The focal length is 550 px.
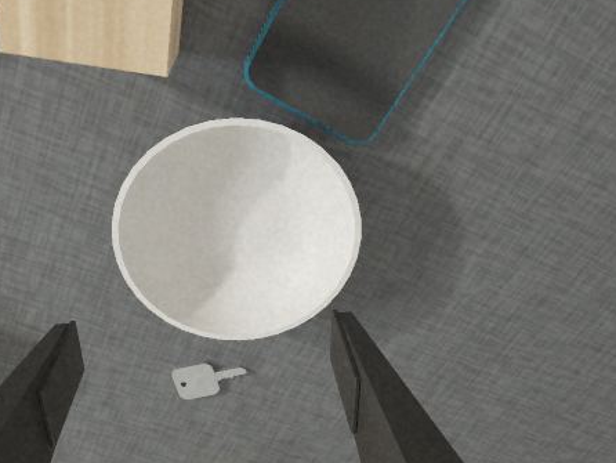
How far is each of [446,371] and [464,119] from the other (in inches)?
6.35

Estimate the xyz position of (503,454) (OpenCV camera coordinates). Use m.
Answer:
(0.136, 0.158, 0.399)

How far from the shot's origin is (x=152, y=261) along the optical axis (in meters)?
0.277

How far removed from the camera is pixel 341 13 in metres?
0.244

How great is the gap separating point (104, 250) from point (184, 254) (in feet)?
0.145

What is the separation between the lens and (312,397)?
0.354m

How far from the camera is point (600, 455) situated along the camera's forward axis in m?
0.410

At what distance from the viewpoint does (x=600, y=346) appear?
0.361m

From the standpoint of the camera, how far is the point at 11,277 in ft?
0.943

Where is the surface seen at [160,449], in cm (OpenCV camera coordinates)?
(-10.1, 14.9, 36.0)

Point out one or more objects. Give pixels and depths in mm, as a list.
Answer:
- key (202, 378): 331 mm
- phone (374, 0): 243 mm
- bowl (236, 228): 288 mm

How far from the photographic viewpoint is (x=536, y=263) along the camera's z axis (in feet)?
1.070

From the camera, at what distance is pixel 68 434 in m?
0.345
